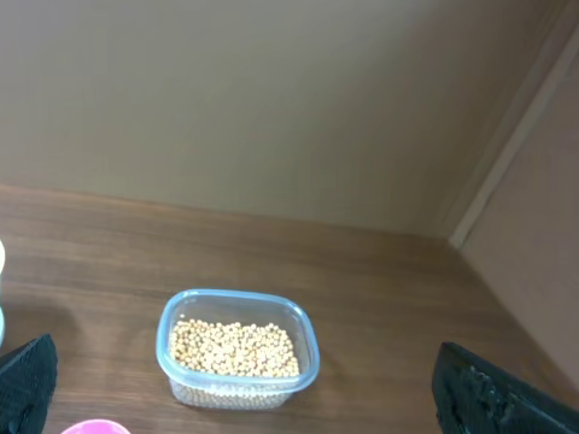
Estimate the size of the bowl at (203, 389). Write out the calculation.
Real size ~ 15.8 cm
Edges: (157, 349), (317, 349)
Size in pixels = 317 - 157 = 160 px
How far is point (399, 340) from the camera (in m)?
0.535
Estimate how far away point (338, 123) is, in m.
0.655
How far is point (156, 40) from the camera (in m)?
0.560
